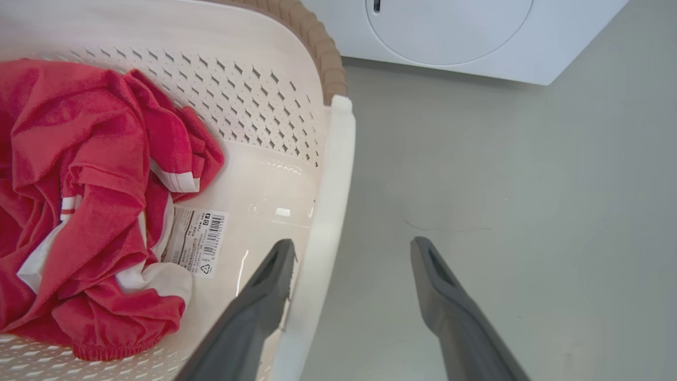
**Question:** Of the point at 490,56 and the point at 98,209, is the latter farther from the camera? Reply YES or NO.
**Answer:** NO

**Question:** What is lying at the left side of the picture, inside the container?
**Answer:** It is a crumpled piece of red fabric with white parts, which looks like clothing.

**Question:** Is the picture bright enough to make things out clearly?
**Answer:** Yes, the scene is evenly lit and bright enough to see things clearly.

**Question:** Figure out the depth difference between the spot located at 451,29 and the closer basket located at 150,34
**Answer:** about 3 cm

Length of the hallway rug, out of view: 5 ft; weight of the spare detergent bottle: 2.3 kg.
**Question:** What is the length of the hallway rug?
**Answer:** The hallway rug is 5 ft long.

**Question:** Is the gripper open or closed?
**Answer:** The gripper is open, with a wide gap between its two fingers.

